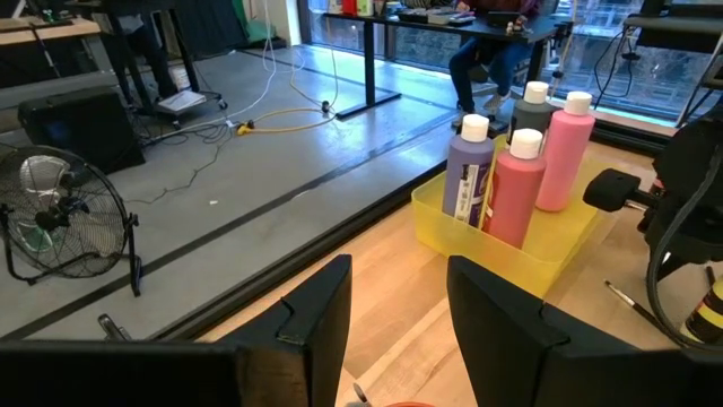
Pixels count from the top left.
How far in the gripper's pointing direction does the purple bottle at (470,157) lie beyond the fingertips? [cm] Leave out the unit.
29.3
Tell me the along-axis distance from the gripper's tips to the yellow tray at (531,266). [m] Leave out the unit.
0.227
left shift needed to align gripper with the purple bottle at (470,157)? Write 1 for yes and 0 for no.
0
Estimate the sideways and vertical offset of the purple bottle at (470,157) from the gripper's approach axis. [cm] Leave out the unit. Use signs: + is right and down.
(10.3, 2.9)
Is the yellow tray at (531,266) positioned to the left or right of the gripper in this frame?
right
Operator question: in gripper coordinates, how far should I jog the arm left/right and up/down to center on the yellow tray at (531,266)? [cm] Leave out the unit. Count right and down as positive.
(15.6, 12.5)
